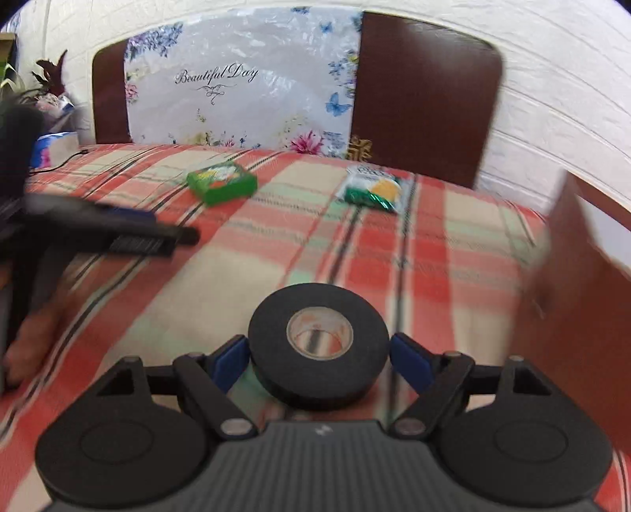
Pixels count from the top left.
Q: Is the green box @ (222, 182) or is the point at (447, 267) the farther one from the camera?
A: The green box @ (222, 182).
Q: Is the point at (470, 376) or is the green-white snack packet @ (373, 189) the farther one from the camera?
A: The green-white snack packet @ (373, 189).
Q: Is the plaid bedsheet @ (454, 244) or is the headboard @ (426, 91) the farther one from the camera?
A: The headboard.
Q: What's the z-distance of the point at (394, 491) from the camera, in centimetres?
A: Approximately 3.8 centimetres.
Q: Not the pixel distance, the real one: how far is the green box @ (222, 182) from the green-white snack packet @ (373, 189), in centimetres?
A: Approximately 14.8 centimetres.
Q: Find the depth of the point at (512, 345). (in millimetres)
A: Approximately 155 millimetres.
